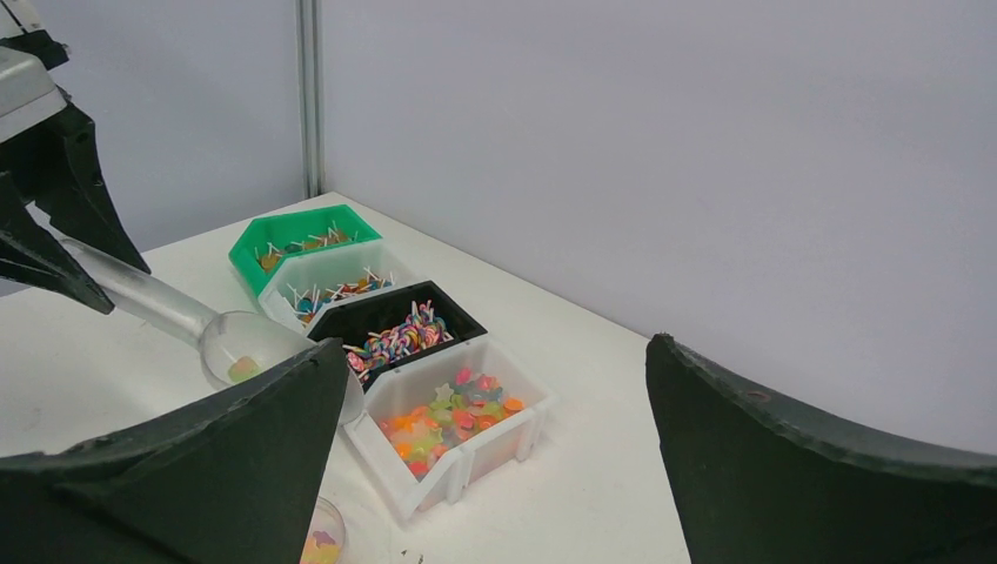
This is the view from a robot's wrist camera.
the gummy bin located at (x=403, y=390) length estimate	18.7 cm.
camera range to the translucent scoop located at (x=243, y=343)	33.4 cm.
the gummy bin located at (x=403, y=390) width (real)	13.1 cm.
